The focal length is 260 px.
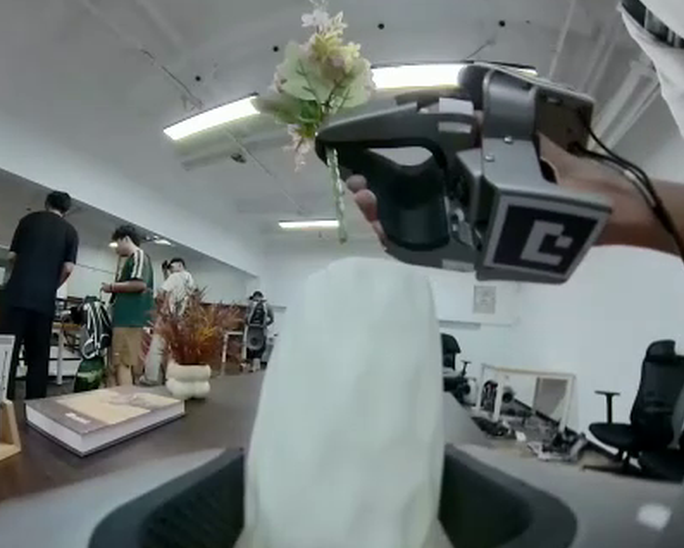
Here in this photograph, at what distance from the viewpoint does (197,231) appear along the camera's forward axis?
14.063 feet

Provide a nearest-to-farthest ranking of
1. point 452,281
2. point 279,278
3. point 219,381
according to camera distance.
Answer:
point 219,381 → point 452,281 → point 279,278

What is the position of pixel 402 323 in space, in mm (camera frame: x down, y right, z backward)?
(16, 20, -83)

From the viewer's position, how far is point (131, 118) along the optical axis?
2.75 metres

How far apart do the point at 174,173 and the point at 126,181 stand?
0.87 m

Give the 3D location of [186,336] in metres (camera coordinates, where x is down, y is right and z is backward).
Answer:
(0.129, -0.340, -0.504)

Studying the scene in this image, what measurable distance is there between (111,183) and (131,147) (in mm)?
597

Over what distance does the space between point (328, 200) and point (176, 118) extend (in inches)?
111.94

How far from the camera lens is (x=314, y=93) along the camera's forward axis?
204mm

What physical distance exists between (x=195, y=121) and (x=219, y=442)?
2865mm

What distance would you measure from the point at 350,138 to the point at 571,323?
157.93 inches

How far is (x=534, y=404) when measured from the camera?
8.876ft

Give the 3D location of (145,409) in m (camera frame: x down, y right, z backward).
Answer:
(0.207, -0.319, -0.319)

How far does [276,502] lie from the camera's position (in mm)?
52

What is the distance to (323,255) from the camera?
566.0 centimetres

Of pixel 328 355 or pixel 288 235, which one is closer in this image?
pixel 328 355

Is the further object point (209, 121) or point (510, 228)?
point (209, 121)

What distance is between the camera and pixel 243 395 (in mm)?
616

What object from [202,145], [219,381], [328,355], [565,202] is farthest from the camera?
[202,145]

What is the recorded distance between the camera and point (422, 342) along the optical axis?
0.07 meters

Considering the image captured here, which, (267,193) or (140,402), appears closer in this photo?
(140,402)

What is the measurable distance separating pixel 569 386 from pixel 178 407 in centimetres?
356.8

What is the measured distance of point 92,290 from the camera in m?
3.50
